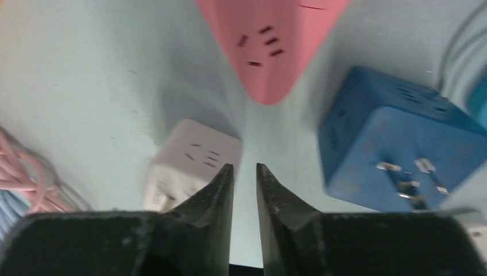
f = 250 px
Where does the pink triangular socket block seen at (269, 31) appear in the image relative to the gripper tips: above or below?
above

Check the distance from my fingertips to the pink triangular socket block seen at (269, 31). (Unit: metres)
0.076

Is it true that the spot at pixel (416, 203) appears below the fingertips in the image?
yes

